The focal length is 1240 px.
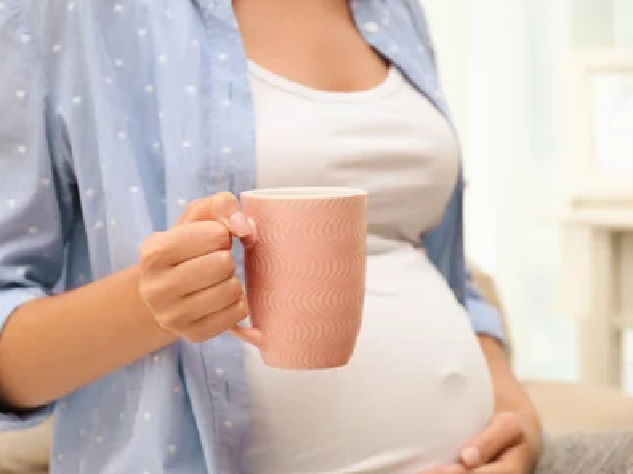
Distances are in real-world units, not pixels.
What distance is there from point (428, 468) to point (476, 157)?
5.04 ft

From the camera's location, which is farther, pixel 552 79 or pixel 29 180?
pixel 552 79

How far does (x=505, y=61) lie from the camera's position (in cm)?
240

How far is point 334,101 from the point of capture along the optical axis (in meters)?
0.97

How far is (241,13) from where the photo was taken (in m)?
1.00

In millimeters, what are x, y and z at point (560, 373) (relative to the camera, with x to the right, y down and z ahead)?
(510, 287, 2583)

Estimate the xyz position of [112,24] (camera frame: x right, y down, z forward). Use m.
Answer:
(-0.15, -0.15, 0.90)

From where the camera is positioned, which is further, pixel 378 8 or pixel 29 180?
pixel 378 8

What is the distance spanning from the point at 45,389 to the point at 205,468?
0.12 metres

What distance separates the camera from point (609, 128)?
2082 millimetres

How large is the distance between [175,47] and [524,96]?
160 cm

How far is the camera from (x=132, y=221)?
2.83 feet

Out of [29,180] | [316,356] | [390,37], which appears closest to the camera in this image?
[316,356]

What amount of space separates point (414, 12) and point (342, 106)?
0.28 metres

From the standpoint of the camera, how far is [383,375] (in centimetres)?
92

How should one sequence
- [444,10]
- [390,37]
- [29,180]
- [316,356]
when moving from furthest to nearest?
1. [444,10]
2. [390,37]
3. [29,180]
4. [316,356]

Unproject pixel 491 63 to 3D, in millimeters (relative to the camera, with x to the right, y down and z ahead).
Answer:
(339, -337, 2398)

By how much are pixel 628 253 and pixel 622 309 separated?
85mm

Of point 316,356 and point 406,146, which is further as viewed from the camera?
point 406,146

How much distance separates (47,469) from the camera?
4.66ft

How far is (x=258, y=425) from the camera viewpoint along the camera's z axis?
2.91ft

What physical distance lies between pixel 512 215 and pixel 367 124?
1517 mm

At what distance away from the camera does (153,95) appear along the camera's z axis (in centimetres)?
90
